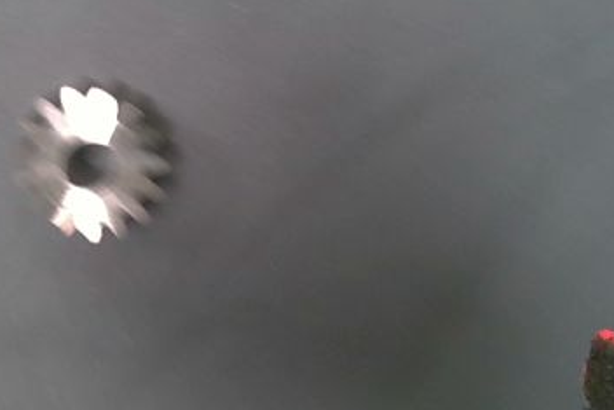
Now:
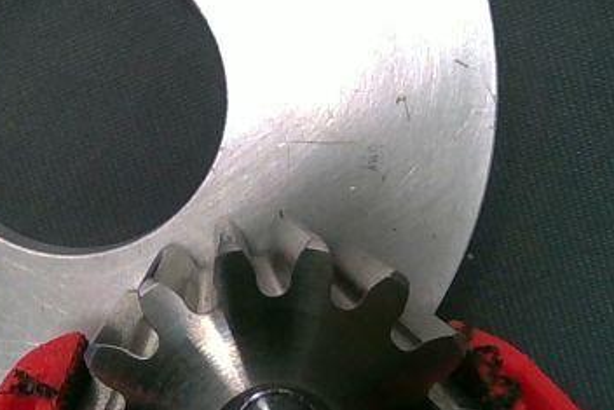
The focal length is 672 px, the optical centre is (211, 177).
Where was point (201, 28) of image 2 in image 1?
out of view
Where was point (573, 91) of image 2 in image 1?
out of view
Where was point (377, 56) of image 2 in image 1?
out of view
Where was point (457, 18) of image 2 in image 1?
out of view
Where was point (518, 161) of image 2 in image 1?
out of view
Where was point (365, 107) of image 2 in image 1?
out of view
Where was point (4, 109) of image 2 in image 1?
out of view
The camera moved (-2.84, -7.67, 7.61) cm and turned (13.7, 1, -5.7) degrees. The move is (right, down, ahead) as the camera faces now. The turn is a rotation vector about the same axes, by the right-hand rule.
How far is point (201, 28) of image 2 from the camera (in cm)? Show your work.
Same point in image 1: out of view, so can't triangulate
Depth by eye ≈ 11.3 cm
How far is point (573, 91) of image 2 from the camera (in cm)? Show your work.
Same point in image 1: out of view, so can't triangulate
Depth by eye ≈ 11.4 cm
